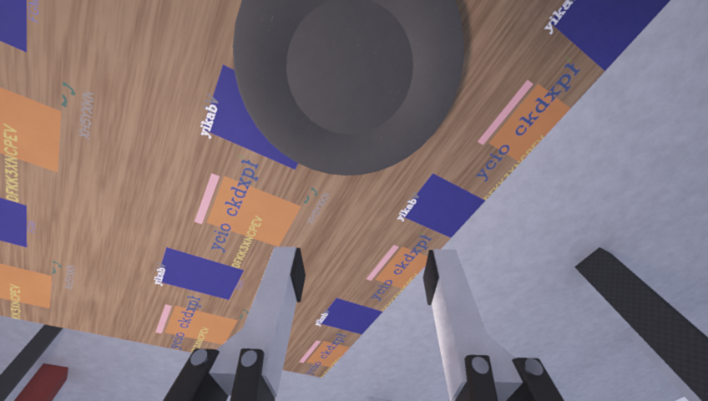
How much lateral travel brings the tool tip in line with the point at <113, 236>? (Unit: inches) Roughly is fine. left 14
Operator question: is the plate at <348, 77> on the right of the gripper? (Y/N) N
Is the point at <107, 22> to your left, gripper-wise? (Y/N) Y
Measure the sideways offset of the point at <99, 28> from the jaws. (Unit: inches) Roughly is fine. left 10
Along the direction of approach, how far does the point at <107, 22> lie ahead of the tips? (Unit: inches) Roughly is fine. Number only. 9
